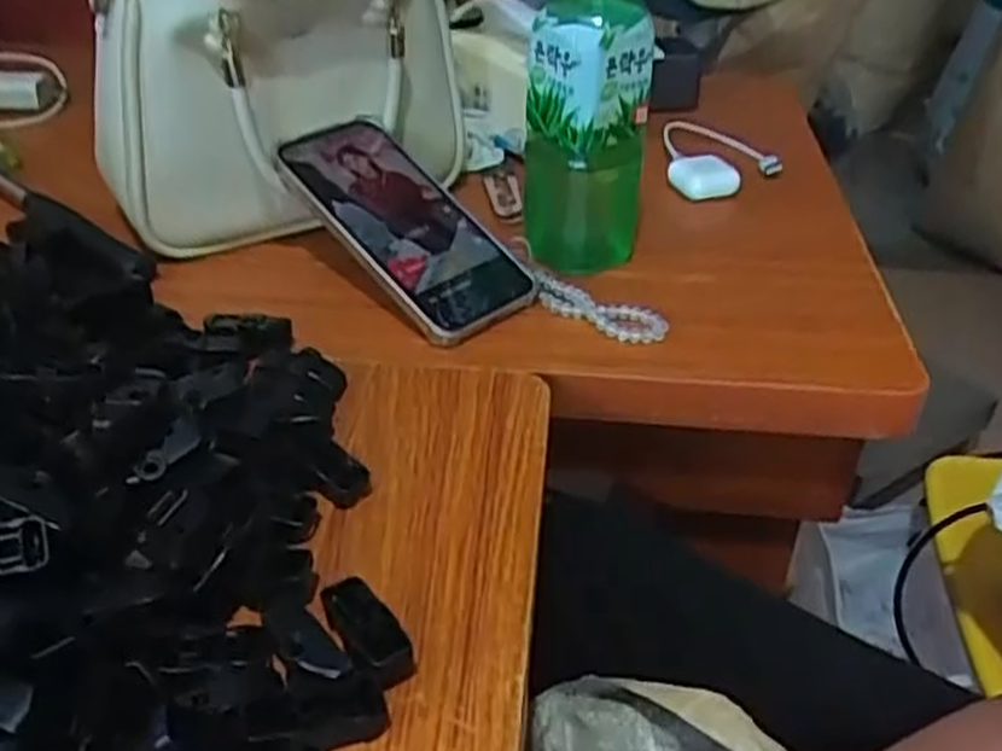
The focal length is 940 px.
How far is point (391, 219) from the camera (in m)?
0.565
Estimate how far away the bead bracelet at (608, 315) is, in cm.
54.9
